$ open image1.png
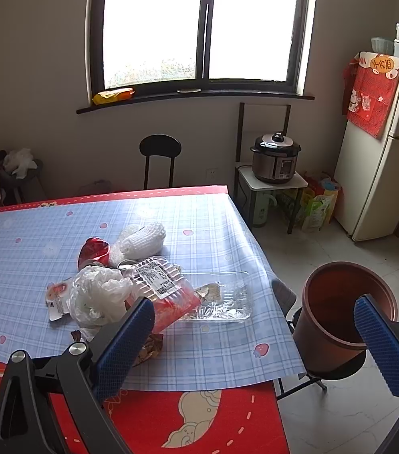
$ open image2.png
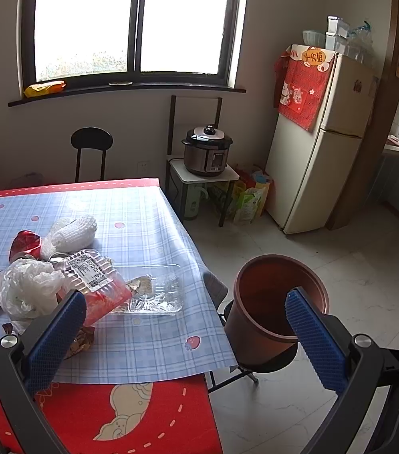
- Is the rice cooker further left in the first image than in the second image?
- No.
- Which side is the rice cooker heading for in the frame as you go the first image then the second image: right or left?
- Left.
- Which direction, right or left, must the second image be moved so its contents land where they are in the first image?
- Right.
